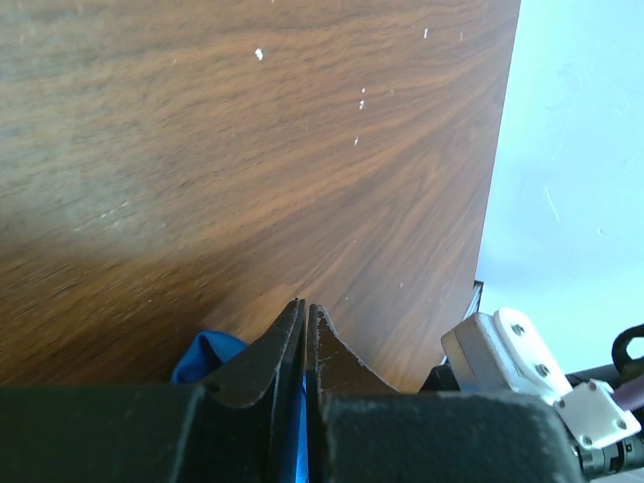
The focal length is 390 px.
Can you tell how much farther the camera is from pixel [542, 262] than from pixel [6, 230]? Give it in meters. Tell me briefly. by 0.607 m
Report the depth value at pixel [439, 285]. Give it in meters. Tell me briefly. Somewhere near 0.477 m.
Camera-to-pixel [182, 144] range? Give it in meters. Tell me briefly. The depth is 0.120 m.
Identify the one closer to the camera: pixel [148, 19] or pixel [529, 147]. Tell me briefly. I'd say pixel [148, 19].
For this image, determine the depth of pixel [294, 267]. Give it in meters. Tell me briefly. I'd estimate 0.191 m.
